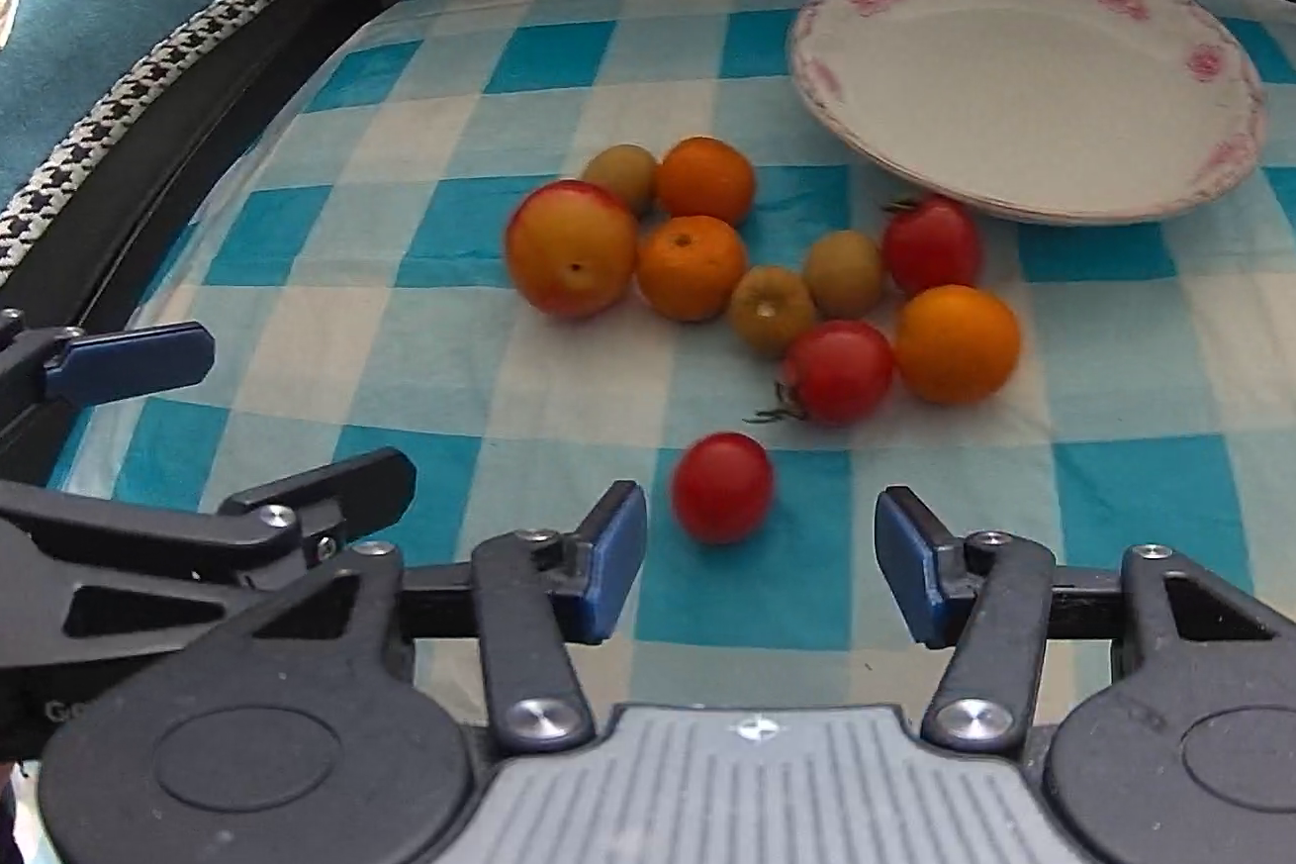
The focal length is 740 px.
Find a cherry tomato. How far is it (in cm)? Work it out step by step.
Location: (725, 474)
Opposite edges: (722, 432), (722, 543)
Span in pixels = 543 − 432 = 111 px
Actual span ≈ 2.8 cm
Depth = focal length × actual span ÷ span in pixels = 740 × 2.8 ÷ 111 = 18.7 cm
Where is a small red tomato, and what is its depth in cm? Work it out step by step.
Location: (928, 242)
Opposite edges: (881, 253), (979, 235)
Span in pixels = √((979 − 881)² + (253 − 235)²) = 100 px
Actual span ≈ 2.9 cm
Depth = focal length × actual span ÷ span in pixels = 740 × 2.9 ÷ 100 = 21.5 cm
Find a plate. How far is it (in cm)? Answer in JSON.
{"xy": [1038, 81], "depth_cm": 26.9}
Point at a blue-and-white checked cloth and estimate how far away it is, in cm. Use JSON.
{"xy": [1291, 385], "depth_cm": 18.6}
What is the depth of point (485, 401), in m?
0.22
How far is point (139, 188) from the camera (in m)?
0.31
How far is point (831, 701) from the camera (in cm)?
16.2
